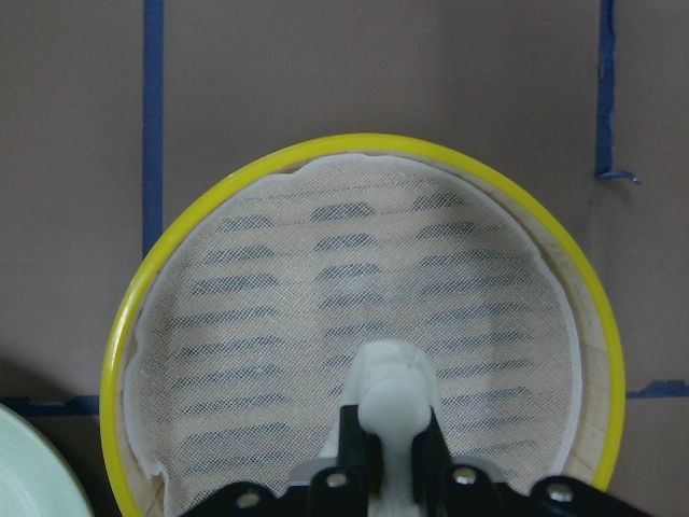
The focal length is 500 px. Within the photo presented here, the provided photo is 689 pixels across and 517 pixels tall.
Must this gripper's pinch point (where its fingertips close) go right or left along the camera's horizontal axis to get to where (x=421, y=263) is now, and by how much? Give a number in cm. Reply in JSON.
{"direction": "right", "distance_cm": 2.4}

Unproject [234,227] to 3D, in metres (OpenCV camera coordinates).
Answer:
(-0.053, -0.015, 0.234)

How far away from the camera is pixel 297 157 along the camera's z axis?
0.21 m

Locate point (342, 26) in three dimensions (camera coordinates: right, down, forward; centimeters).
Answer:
(-0.2, -12.4, 26.5)

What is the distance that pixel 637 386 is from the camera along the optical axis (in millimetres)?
286

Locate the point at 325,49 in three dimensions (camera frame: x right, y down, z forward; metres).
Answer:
(-0.011, -0.112, 0.264)

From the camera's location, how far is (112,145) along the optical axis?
0.840 ft

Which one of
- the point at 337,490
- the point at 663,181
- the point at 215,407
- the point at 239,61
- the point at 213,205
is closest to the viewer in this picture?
the point at 337,490

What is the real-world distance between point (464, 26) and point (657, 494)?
0.948ft

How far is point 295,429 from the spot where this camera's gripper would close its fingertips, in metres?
0.10

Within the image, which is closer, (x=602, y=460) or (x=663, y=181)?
(x=602, y=460)

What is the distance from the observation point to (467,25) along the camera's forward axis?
0.887 feet

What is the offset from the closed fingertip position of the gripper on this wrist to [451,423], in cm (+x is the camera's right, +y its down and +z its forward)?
(3.9, 2.3, 8.7)

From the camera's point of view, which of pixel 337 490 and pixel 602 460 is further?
pixel 602 460

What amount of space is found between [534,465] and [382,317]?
10.5cm

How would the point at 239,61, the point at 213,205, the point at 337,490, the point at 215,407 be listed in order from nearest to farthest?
the point at 337,490, the point at 213,205, the point at 215,407, the point at 239,61

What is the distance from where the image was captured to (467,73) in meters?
0.27

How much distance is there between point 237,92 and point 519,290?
0.577 ft

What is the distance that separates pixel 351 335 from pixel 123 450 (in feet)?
0.36

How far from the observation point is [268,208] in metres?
0.23

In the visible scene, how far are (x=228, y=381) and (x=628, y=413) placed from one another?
0.737 ft

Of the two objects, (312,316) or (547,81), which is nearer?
(312,316)

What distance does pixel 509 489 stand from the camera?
0.12m

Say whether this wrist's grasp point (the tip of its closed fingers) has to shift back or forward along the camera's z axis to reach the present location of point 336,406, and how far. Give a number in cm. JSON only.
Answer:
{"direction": "forward", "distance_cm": 8.5}

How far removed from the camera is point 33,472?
0.24 meters

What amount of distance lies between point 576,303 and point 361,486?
16.1 cm

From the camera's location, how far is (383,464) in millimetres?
133
